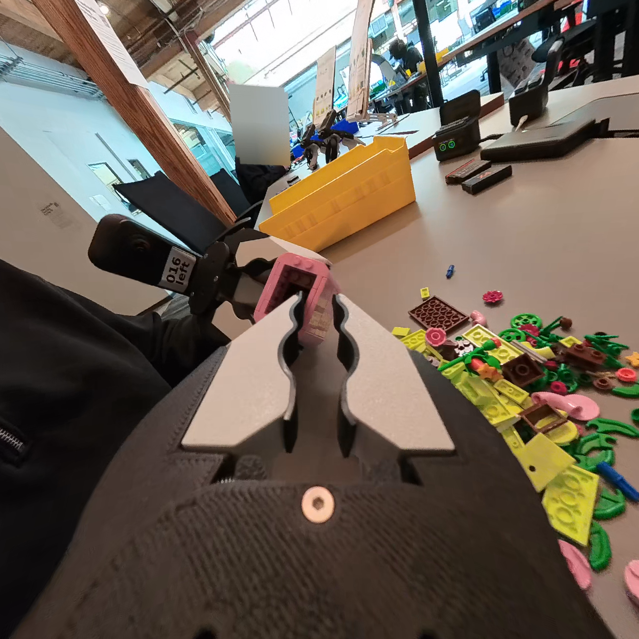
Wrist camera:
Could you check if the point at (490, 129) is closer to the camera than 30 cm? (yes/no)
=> No
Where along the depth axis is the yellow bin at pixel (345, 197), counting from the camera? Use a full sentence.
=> The yellow bin at pixel (345, 197) sits 46.1 cm from the camera.
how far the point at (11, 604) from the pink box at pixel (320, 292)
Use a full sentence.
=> The distance of the point at (11, 604) from the pink box at pixel (320, 292) is about 25.9 cm.
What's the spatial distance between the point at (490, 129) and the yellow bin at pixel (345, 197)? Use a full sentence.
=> The vector from the point at (490, 129) to the yellow bin at pixel (345, 197) has a length of 38.9 cm.
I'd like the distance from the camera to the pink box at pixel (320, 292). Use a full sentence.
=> The camera sees the pink box at pixel (320, 292) at a depth of 15.7 cm.
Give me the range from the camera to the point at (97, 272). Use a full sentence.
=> The distance from the camera to the point at (97, 272) is 351.0 cm.
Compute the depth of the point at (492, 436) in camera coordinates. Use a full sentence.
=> The depth of the point at (492, 436) is 6.6 cm.
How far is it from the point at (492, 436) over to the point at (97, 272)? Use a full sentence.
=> The distance from the point at (492, 436) to the point at (97, 272) is 458.2 cm.
